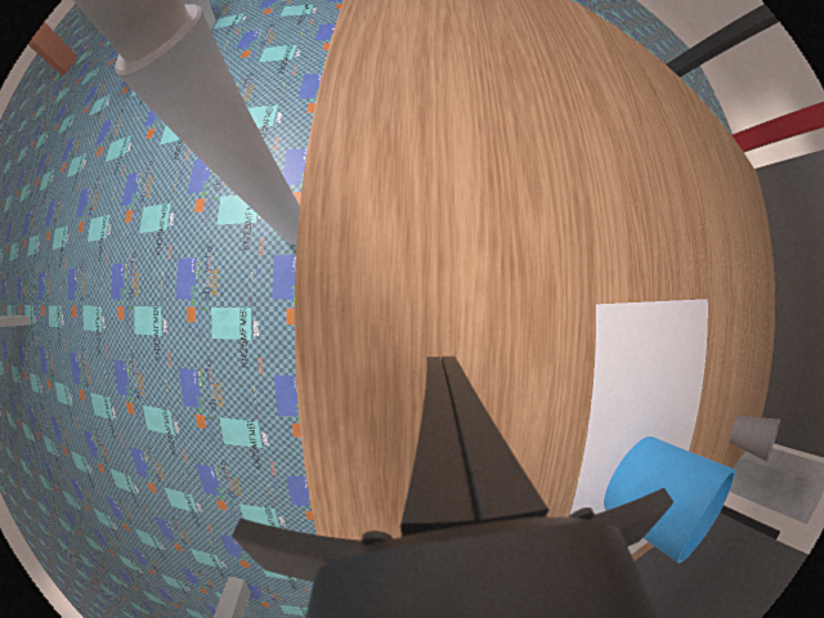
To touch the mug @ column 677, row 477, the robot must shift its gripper 19.2 cm to the right, 9.8 cm down and 3.7 cm back.
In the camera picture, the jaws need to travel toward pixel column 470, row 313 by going up.
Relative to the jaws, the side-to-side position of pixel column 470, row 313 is 1.8 cm to the right.
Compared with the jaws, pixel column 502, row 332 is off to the right.
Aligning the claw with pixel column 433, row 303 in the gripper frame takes 0.3 cm to the left and 1.9 cm up.
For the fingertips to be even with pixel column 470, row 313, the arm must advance 2.9 cm.
